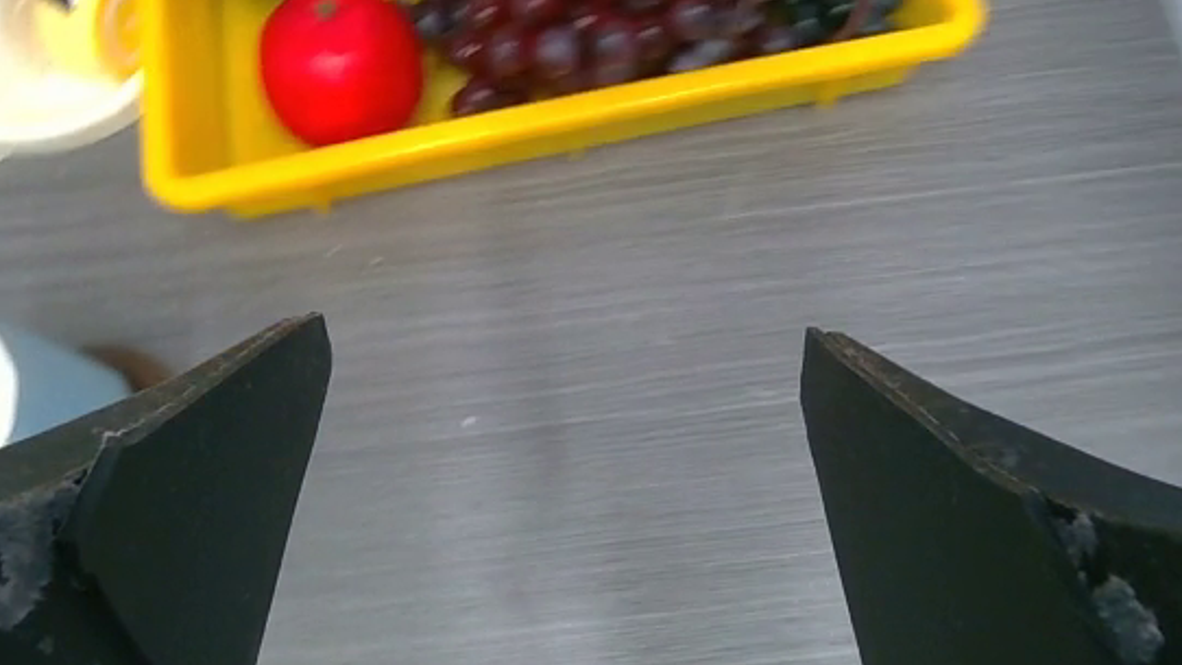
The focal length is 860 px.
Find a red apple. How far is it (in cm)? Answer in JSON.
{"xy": [341, 51], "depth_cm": 37.0}
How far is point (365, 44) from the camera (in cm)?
37.3
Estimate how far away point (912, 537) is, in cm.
10.2
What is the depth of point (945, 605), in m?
0.093
